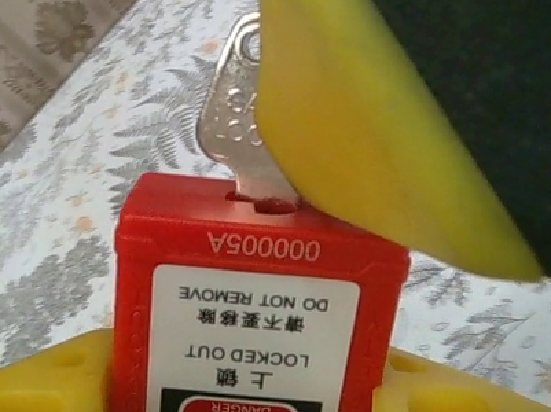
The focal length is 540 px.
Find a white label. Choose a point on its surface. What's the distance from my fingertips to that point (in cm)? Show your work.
Where the fingertips would meet: at (222, 365), depth ≈ 9.4 cm
White label: at (249, 346), depth ≈ 6.9 cm
Forward = object depth − fingertip depth = 6.9 − 9.4 = -2.5 cm
Right of the fingertips ≈ 0.3 cm
Down from the fingertips ≈ -1.2 cm
Straight-line distance = √(forward² + right² + down²) = √((-2.5)² + 0.3² + (-1.2)²) = 2.8 cm
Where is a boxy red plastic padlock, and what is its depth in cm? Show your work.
Position in the image: (254, 316)
Opposite edges: (116, 328), (387, 353)
Span in pixels = √((387 − 116)² + (353 − 328)²) = 272 px
Actual span ≈ 3.5 cm
Distance from the camera = focal length × actual span / span in pixels = 540 × 3.5 / 272 = 6.9 cm
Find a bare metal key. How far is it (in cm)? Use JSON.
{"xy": [230, 140], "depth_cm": 7.1}
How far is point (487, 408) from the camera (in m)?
0.066
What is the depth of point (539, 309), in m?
0.239
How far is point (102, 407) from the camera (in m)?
0.074
